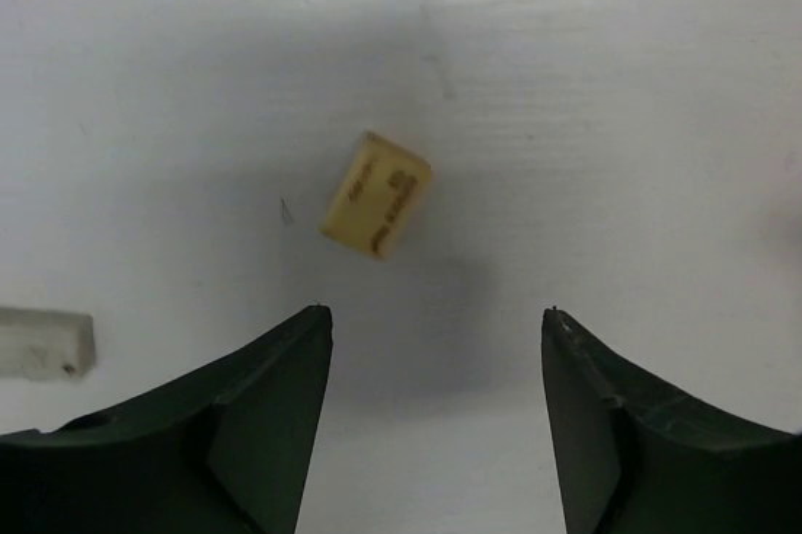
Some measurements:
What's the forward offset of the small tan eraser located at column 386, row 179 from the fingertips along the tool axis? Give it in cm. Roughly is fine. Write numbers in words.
Four centimetres

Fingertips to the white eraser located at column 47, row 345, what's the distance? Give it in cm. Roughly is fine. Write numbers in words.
Thirteen centimetres

